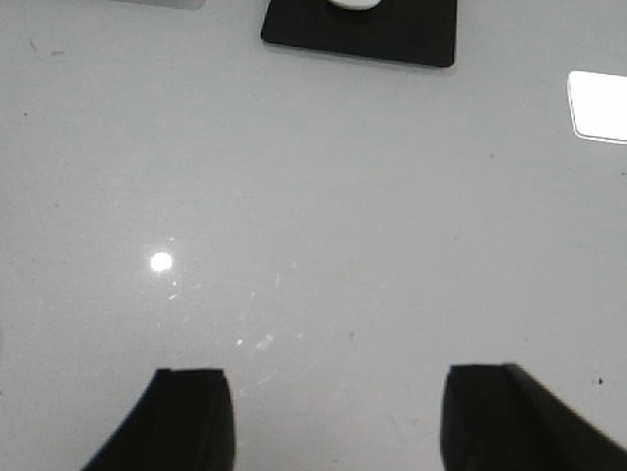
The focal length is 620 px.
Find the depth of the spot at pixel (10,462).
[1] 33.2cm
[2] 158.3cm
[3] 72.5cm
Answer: [1]
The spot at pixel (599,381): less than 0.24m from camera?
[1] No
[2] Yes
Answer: [1]
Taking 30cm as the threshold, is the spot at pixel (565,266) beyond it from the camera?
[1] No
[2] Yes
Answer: [2]
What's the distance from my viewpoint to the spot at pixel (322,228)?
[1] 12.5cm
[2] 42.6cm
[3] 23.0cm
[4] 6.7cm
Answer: [2]
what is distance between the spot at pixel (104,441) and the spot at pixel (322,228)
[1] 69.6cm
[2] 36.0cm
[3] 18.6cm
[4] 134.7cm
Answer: [3]
